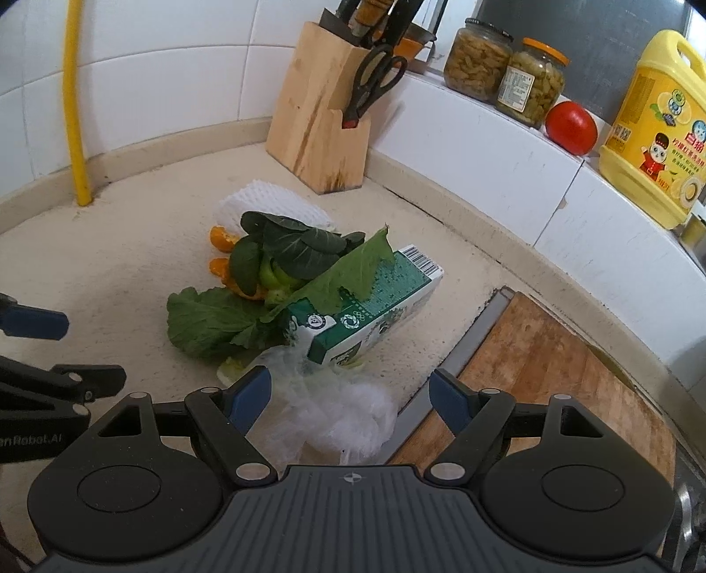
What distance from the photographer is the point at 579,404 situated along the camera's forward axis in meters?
0.075

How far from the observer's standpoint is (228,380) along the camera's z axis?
0.651 feet

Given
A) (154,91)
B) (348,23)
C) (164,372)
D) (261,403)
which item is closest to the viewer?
(261,403)

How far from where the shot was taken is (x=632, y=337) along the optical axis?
0.305m

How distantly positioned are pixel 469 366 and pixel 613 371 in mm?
210

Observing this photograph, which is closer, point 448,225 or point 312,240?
point 312,240

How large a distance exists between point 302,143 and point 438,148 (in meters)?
0.181

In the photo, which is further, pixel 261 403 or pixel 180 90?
pixel 180 90

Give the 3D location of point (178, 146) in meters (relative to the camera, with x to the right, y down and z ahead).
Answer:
(-0.249, -0.218, 0.385)

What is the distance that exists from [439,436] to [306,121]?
377 millimetres

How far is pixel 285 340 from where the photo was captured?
210 millimetres

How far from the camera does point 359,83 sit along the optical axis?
1.012 feet

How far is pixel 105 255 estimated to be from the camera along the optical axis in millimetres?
252

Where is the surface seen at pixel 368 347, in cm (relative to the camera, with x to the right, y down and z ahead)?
(1.1, 3.3, 23.2)

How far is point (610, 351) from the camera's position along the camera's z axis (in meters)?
0.326

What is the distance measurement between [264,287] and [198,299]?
58 millimetres

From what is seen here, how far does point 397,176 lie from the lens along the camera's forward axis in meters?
0.444

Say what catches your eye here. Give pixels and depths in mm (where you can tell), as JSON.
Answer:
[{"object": "wooden cutting board", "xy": [543, 375], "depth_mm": 247}, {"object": "wooden knife block", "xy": [318, 128], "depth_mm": 361}, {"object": "white foam net", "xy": [269, 205]}, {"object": "crumpled clear plastic bag", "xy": [336, 419]}, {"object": "green-and-white carton", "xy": [388, 300], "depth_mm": 222}, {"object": "yellow bottle", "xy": [658, 132]}]
